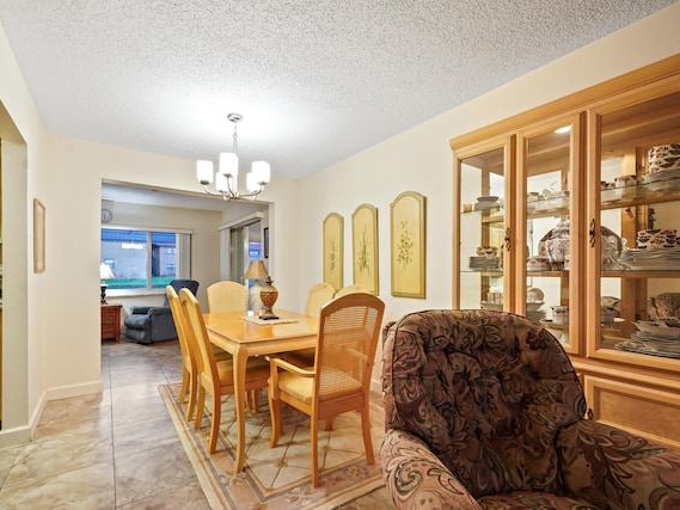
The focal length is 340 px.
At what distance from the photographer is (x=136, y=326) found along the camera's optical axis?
534cm

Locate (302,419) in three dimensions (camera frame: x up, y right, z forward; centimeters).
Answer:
(-131, -30, 270)

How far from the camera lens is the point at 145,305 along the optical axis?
21.2 feet

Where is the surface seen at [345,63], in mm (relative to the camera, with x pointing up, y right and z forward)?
(1158, 30, 2072)

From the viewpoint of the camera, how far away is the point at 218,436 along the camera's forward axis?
233 cm

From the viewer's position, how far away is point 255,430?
2508 mm

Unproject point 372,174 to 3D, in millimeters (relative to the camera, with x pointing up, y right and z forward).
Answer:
(830, 324, 3556)

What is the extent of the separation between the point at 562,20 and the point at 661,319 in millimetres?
1488

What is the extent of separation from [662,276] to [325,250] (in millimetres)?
3099

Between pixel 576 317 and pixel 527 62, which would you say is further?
pixel 527 62

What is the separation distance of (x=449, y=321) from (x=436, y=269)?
147 cm

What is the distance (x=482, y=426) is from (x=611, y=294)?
95 cm

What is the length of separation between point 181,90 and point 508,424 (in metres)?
2.69

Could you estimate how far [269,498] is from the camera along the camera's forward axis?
1756mm

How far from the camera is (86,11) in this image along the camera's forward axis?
160 cm

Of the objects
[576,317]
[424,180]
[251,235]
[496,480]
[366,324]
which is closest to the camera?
[496,480]

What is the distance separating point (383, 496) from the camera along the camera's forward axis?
71.6 inches

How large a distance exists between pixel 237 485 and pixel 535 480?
4.86 feet

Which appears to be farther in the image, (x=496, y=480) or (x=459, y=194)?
(x=459, y=194)

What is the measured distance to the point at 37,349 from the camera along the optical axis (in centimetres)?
265

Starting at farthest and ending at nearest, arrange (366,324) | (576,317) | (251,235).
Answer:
(251,235) → (366,324) → (576,317)

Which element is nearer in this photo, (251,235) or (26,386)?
(26,386)

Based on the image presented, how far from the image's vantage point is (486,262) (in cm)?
217
